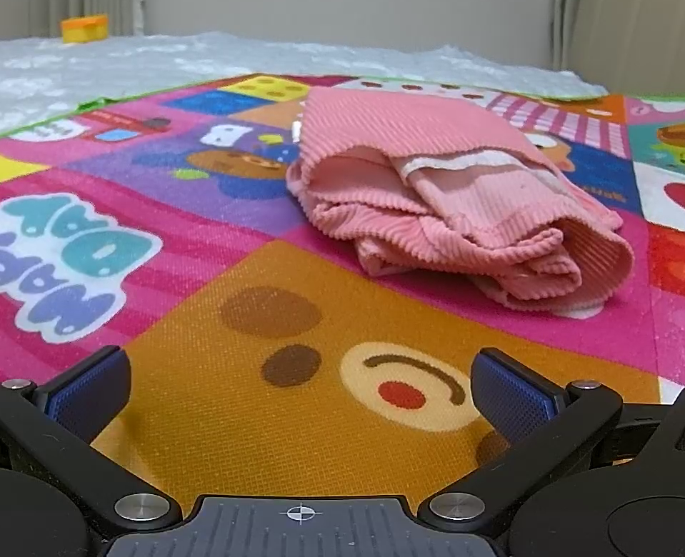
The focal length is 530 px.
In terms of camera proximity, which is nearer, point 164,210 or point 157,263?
point 157,263

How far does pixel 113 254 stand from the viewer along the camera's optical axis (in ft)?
0.81

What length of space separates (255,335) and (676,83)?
2.807 feet

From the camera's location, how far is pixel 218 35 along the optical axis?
45.60 inches

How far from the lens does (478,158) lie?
0.859 feet

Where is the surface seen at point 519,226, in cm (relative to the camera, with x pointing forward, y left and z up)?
(23.0, -8.0, 2.2)

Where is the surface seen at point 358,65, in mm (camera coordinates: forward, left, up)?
(866, -31, 364)

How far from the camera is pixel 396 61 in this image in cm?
94.5

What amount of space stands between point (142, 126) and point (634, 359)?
1.405ft

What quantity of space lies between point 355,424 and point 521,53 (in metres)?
2.12

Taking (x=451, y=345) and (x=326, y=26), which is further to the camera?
(x=326, y=26)

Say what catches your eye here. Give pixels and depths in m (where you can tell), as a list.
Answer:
- small yellow box (85, 28): 1.052 m
- pink ribbed garment (448, 187): 0.259 m
- white quilted bed (12, 73)
- colourful play mat (169, 294): 0.219 m

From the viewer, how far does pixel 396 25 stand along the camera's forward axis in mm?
1937

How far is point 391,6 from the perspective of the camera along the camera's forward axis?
1.90 metres

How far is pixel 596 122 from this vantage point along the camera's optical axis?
2.112 feet

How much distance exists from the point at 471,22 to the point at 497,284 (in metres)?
1.99

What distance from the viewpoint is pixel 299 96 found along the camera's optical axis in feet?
1.93

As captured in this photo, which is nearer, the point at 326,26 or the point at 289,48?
the point at 289,48
